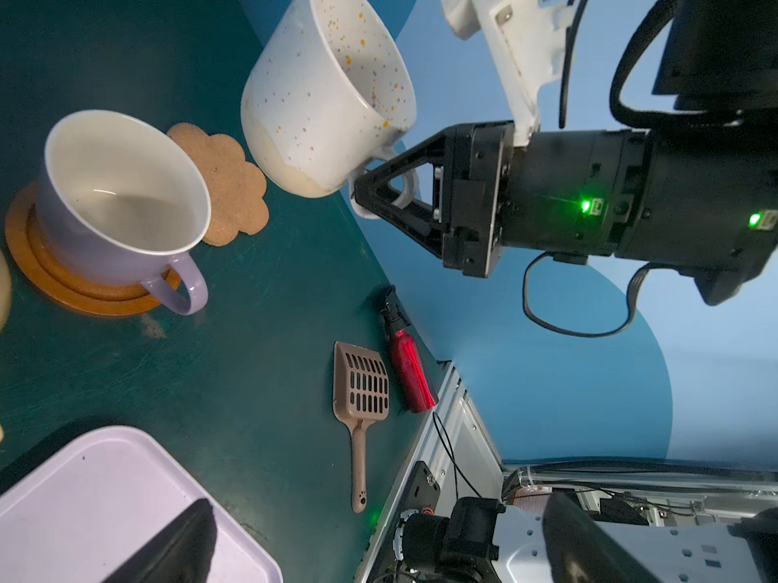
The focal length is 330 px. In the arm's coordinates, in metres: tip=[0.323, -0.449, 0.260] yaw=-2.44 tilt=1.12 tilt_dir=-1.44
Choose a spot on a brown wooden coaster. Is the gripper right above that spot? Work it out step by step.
Brown wooden coaster: at (70, 292)
Going straight down, the gripper lands at: (132, 487)
Offset right in the image ≈ -0.068 m
Offset up in the image ≈ 0.122 m
Image right, in the arm's axes = (cos(yaw), sin(yaw)) = (cos(-2.44), sin(-2.44)) = (-0.764, -0.645)
Image up, in the arm's axes = (-sin(yaw), cos(yaw)) = (0.645, -0.764)
Move = offset right * image right + offset up * image up = -0.068 * (-0.764, -0.645) + 0.122 * (0.645, -0.764) = (0.131, -0.049) m
Goal = tip + move = (0.323, -0.449) + (0.131, -0.049) = (0.454, -0.498) m
Length of the move = sqrt(0.131^2 + (-0.049)^2) = 0.140 m
Lined up (within 0.02 m)? 0.140 >= 0.02, so no
